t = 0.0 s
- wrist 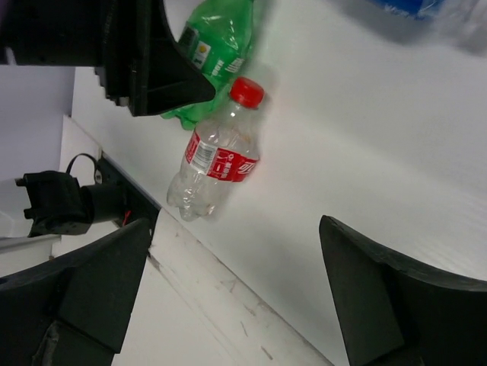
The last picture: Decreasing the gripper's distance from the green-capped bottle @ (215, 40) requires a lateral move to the left.
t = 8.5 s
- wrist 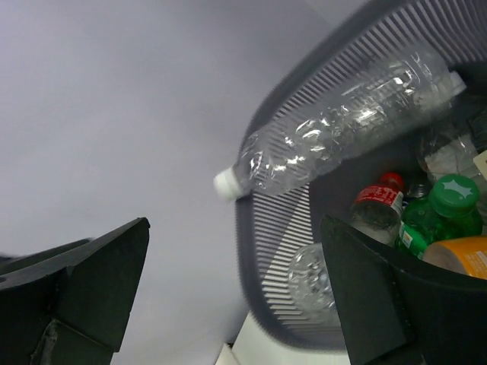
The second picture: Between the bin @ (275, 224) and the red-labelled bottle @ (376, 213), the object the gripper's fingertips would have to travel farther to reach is the red-labelled bottle.
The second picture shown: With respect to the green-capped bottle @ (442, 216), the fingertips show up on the left side of the frame.
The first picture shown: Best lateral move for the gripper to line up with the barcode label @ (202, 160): left.
